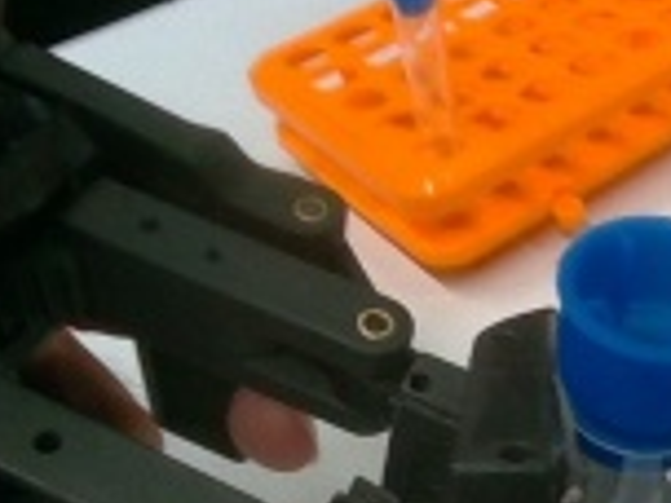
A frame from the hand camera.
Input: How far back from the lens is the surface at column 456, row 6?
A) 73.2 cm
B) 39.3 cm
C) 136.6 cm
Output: B
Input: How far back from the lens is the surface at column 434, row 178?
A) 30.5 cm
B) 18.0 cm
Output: A
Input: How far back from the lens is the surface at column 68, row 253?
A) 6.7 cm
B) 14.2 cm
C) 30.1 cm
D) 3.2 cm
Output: B
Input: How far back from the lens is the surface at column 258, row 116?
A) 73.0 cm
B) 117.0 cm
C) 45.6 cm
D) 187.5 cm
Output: C
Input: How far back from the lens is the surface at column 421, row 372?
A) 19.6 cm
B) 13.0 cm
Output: B
